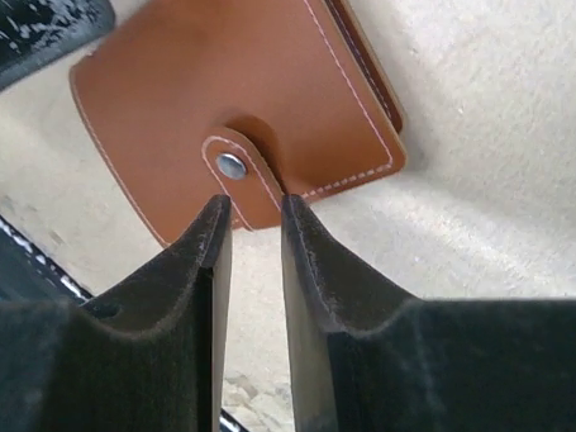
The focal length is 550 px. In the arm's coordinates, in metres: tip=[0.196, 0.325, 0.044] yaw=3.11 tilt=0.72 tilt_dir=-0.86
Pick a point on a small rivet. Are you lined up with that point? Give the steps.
Small rivet: pixel (229, 165)
Spot straight below the gripper: (280, 184)
Offset right in the image ≈ -0.016 m
Offset up in the image ≈ 0.003 m
Image right, in the arm's axes = (cos(yaw), sin(yaw)) = (cos(3.11), sin(3.11)) = (-1.000, 0.032)
Image up, in the arm's axes = (-sin(yaw), cos(yaw)) = (-0.032, -1.000)
Move = offset right × image right + offset up × image up = -0.016 × (-1.000, 0.032) + 0.003 × (-0.032, -1.000) = (0.016, -0.004) m
Goal = tip + move = (0.196, 0.325) + (0.016, -0.004) = (0.212, 0.321) m
Distance to move = √(0.016² + (-0.004)²) = 0.016 m
Lined up (within 0.02 m)? 0.016 < 0.02, so yes
